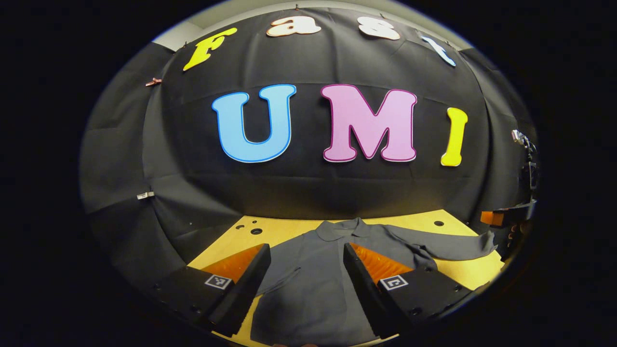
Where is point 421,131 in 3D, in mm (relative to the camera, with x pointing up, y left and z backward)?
(193, -417, -432)

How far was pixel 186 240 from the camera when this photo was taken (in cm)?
55.5

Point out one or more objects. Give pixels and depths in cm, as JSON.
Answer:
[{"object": "grey collared shirt", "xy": [313, 270], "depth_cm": 36.0}, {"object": "yellow wooden table", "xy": [231, 246], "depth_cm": 47.9}]

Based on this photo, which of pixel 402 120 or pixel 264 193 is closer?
pixel 402 120

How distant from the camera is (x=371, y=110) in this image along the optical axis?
1.386 ft

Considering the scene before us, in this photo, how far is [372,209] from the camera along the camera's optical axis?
606 millimetres

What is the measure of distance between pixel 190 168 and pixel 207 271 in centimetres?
73.1

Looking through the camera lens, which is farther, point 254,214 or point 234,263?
point 254,214

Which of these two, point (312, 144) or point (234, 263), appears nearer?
point (234, 263)

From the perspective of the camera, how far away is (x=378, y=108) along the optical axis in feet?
1.382

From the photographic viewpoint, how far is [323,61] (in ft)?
1.273

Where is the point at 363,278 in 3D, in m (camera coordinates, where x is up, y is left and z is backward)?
(-0.084, -0.041, -0.085)

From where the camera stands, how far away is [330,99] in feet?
1.395

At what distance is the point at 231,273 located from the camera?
3.27 inches

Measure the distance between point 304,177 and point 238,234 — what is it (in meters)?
0.392

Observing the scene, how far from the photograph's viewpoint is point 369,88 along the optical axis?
40.7cm

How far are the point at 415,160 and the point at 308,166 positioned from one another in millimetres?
414

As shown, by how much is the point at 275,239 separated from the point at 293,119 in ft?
1.622
